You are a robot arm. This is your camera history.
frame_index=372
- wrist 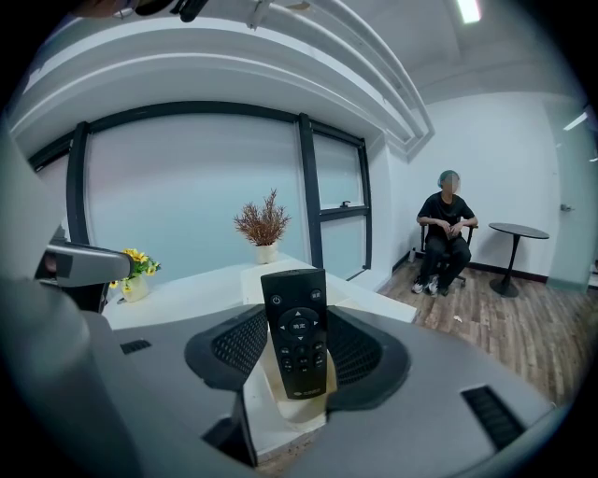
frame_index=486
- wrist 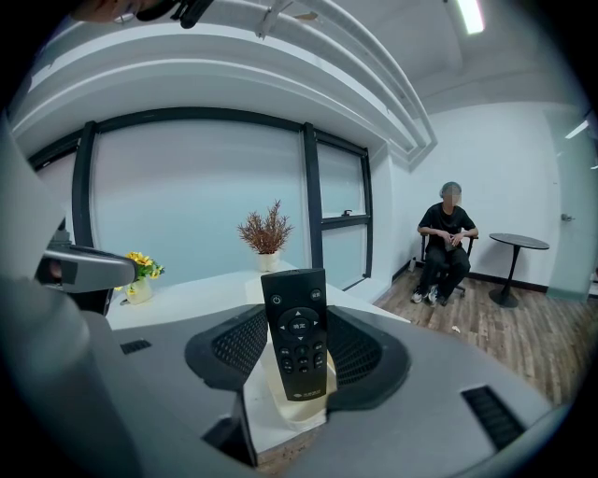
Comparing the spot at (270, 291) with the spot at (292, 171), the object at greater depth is the spot at (292, 171).
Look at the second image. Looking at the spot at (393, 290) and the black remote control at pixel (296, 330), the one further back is the spot at (393, 290).
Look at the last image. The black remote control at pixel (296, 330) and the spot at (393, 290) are 200.7 cm apart.
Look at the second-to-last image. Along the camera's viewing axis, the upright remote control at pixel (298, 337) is 9.6 cm out.
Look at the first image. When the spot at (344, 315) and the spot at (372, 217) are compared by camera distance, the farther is the spot at (372, 217).
